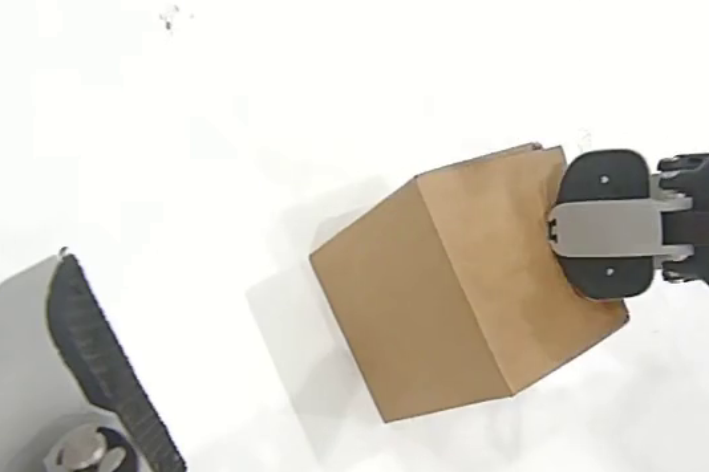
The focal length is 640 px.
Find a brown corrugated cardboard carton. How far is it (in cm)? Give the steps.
Location: (445, 287)
Opposite edges: (423, 174), (511, 393)
Size in the image = √((511 − 423)² + (393 − 174)²) = 236 px
True size ≈ 8.0 cm
Distance from the camera = focal length × true size ÷ size in the image = 640 × 8.0 ÷ 236 = 21.7 cm
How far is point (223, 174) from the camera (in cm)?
25.8
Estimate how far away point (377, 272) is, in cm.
24.2
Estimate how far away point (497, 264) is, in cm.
22.4
